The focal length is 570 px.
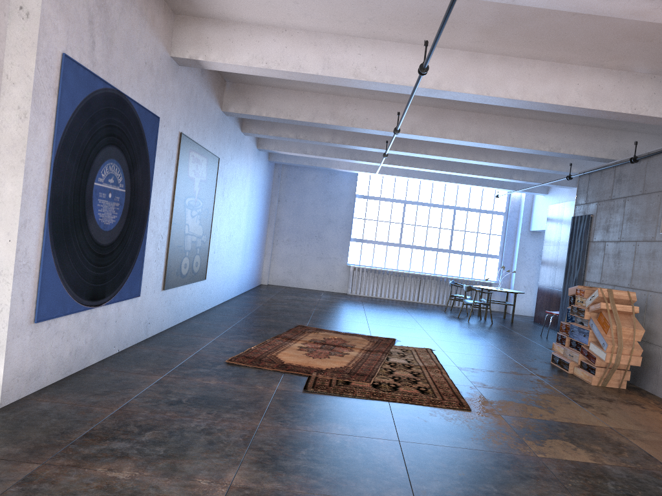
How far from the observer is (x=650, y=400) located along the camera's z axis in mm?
7096

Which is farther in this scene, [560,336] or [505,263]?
[505,263]

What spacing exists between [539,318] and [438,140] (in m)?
7.06

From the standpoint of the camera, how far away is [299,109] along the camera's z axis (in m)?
9.71

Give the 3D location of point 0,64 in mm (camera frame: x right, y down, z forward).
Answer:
(-2514, -1388, 4060)

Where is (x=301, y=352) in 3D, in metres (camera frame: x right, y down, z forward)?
(-0.69, 1.18, 7.38)

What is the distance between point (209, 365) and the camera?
6.19m

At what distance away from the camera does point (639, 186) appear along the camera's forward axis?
8.56 m

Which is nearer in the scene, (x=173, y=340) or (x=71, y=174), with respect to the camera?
(x=71, y=174)

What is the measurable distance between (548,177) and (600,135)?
3.85 meters

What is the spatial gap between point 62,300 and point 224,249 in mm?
6367

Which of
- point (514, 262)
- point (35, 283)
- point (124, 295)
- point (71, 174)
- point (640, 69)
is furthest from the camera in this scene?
point (514, 262)

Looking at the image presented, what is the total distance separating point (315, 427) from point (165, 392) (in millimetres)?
1422

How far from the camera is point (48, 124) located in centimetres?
435

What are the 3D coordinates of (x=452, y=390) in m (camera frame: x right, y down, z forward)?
(1.08, 1.44, 6.32)

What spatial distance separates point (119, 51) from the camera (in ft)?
17.9

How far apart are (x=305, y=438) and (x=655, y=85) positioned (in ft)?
19.5

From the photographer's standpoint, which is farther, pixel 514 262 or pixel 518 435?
pixel 514 262

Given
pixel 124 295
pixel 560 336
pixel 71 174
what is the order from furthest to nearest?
pixel 560 336 → pixel 124 295 → pixel 71 174

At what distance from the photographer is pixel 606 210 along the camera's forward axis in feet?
31.4

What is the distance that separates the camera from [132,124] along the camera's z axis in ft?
19.4

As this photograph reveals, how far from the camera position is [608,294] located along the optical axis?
25.3 ft

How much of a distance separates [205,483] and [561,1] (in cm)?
413
